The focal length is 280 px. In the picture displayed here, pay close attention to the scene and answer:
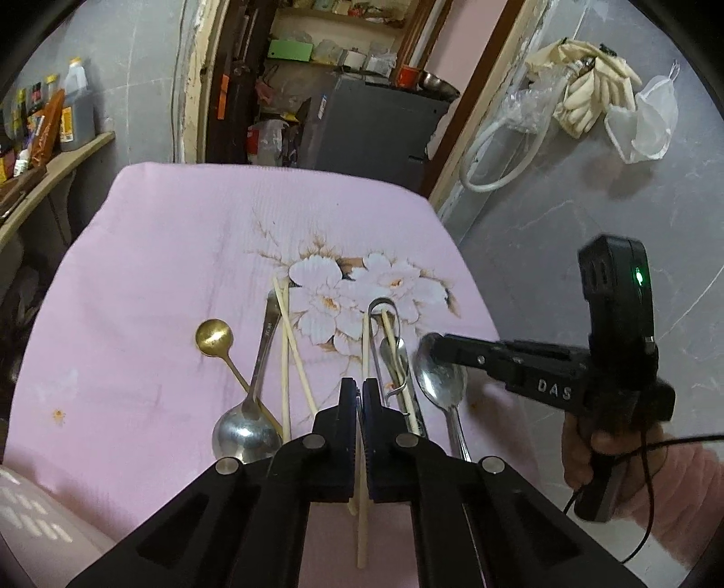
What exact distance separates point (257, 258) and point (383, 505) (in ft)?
0.758

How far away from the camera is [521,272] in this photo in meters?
0.607

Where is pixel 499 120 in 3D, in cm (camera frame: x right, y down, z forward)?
(30.3, -41.7, 43.0)

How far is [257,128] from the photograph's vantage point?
1182mm

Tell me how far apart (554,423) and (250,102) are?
5.648ft

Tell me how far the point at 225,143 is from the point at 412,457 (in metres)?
1.506

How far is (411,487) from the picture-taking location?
0.062 meters

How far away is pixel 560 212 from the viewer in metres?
0.474

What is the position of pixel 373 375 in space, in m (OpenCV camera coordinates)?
(0.012, 0.045, 0.206)

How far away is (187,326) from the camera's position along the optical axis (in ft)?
0.608

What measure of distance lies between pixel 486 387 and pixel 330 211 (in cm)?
26.4

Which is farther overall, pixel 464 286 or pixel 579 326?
pixel 579 326

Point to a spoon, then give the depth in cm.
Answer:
[441, 380], 20.9 cm

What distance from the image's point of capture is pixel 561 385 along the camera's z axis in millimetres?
110

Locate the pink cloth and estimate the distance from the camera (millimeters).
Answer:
[150, 253], 209 millimeters

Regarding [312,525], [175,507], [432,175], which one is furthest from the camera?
[432,175]

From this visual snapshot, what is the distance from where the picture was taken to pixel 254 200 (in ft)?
0.976

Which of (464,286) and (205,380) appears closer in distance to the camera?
(205,380)

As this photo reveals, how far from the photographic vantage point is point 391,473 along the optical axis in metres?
0.067
